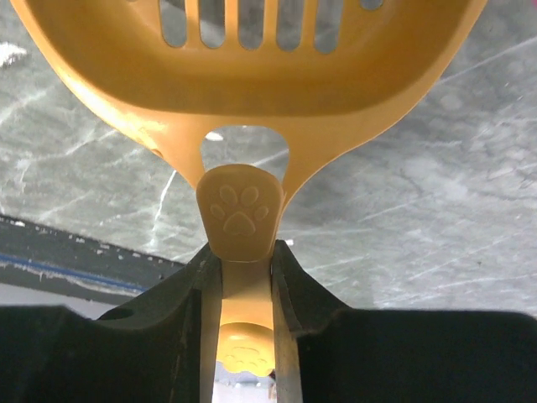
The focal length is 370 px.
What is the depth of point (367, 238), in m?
0.236
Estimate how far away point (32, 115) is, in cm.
15.2
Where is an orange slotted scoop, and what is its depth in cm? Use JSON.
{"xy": [168, 92], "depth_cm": 9.4}
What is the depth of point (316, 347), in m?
0.043
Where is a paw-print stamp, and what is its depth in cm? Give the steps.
Pixel: (239, 211)
Edges: (219, 194), (257, 221)
Span in pixels = sqrt((257 - 219)^2 + (221 - 194)^2) = 47 px
True span: about 1.3 cm
Distance = focal length * true span / span in pixels = 370 * 1.3 / 47 = 10.2 cm
